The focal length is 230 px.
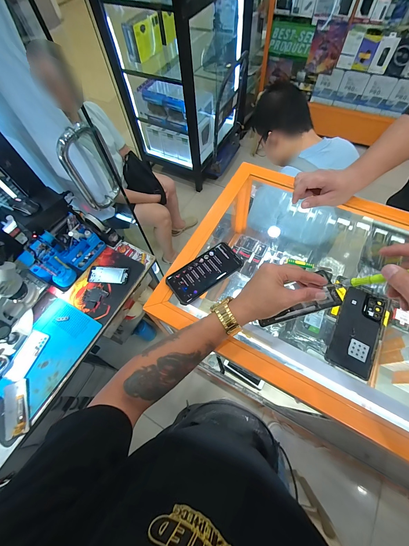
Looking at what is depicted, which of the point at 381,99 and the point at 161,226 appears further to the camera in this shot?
the point at 381,99

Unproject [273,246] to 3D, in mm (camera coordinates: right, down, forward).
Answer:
(301, -116, 1015)

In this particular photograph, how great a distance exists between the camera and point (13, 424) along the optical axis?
693 mm

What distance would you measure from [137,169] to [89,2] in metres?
0.985

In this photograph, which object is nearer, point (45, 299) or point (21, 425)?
point (21, 425)

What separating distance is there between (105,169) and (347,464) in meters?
1.754

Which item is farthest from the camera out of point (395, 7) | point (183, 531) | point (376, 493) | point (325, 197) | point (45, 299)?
point (395, 7)

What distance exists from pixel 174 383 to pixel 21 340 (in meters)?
0.729

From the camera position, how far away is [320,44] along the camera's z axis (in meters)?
1.735

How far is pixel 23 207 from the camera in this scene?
80.4cm

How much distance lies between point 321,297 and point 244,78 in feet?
6.807

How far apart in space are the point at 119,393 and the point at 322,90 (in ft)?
8.376

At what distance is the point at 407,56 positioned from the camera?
1576 millimetres

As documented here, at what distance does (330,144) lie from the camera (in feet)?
2.552

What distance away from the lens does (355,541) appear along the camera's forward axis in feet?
3.475

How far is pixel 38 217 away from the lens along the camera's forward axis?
843 millimetres

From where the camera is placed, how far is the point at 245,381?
1067 millimetres

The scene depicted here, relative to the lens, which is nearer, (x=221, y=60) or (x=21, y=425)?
(x=21, y=425)

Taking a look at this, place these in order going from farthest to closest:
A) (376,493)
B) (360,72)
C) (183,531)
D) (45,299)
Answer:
(360,72)
(376,493)
(45,299)
(183,531)

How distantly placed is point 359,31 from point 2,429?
282.5cm

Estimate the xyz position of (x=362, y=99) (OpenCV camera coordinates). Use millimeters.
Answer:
(1244, -1370, 1841)

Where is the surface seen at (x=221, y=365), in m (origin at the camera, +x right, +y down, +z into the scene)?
(0.081, 0.435, 1.099)

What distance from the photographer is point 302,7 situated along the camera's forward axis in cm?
163.2
